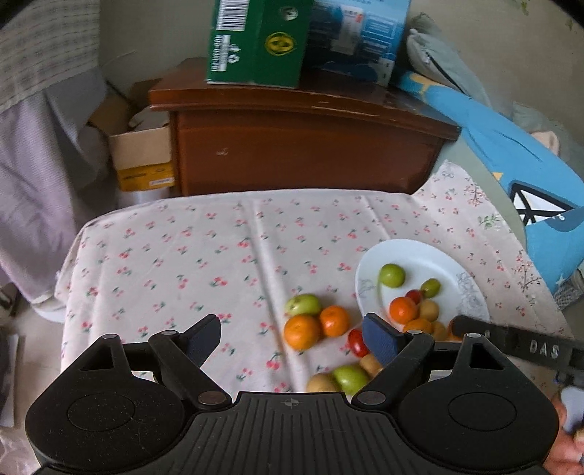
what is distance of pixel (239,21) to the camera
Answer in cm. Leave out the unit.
22.0
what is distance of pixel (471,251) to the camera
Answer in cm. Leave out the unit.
38.4
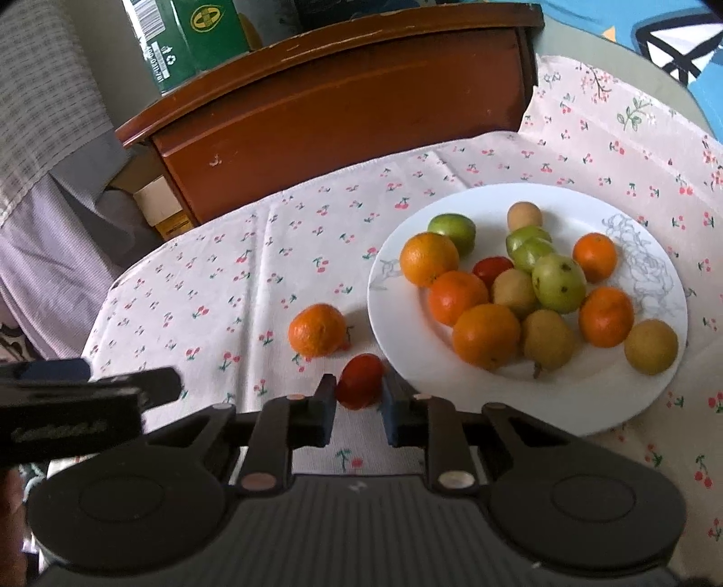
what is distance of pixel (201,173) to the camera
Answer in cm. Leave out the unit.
33.9
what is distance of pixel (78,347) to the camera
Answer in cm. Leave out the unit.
47.0
